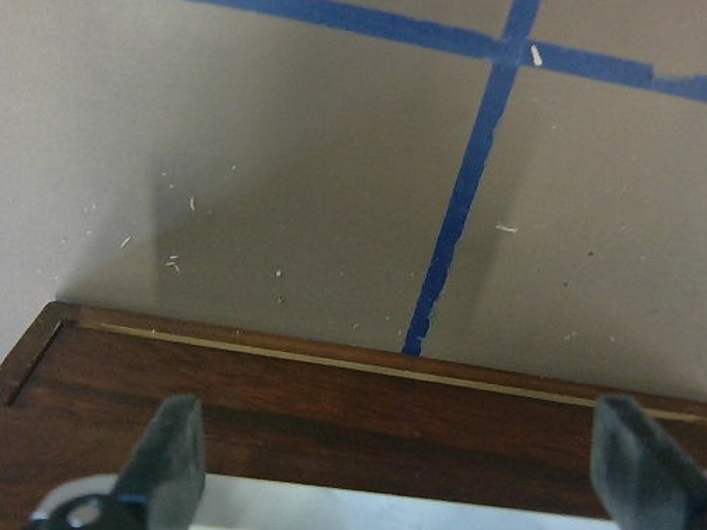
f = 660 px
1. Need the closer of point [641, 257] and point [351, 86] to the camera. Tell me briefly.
Of point [641, 257] and point [351, 86], the camera is closer to point [351, 86].
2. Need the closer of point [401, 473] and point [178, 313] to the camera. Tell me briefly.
Of point [401, 473] and point [178, 313], the camera is closer to point [401, 473].
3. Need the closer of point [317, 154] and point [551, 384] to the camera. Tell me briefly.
Of point [317, 154] and point [551, 384], the camera is closer to point [317, 154].
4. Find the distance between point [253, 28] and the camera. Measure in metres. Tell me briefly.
Point [253, 28] lies at roughly 0.245 m from the camera.
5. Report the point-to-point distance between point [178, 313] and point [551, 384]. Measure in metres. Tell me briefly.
The straight-line distance between point [178, 313] and point [551, 384] is 0.190 m.
